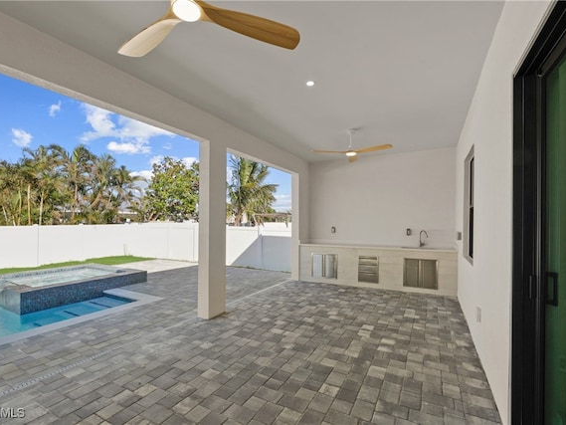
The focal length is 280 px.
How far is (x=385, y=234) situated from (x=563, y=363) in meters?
5.08

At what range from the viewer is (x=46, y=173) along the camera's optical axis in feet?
36.1

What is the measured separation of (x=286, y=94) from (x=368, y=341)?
2.97 metres

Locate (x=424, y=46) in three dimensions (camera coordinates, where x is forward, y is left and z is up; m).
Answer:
(2.35, -1.16, 1.37)

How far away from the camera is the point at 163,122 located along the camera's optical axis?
3180 millimetres

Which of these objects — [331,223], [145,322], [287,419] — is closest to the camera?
[287,419]

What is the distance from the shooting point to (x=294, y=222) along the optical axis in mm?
6500

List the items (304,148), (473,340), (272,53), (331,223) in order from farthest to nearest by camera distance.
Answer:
(331,223), (304,148), (473,340), (272,53)

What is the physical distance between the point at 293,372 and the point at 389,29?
9.56ft

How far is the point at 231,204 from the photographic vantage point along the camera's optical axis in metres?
11.3

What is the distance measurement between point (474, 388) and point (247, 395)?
5.99 feet

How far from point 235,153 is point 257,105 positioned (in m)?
1.19

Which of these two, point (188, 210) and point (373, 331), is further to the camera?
point (188, 210)

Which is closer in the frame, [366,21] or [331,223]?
[366,21]

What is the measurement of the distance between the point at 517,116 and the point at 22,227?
11.5 meters

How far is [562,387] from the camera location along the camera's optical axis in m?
1.34

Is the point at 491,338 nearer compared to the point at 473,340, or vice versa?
the point at 491,338

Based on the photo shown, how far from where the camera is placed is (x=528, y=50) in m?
1.46

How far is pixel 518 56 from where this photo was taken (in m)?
1.61

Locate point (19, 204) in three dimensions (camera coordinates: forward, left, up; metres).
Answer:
(10.14, 9.89, 0.30)

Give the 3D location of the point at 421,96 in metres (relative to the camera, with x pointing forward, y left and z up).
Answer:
(3.32, -1.61, 1.36)

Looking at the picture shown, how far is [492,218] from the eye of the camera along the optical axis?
2.24m

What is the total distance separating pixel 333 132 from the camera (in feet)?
15.5
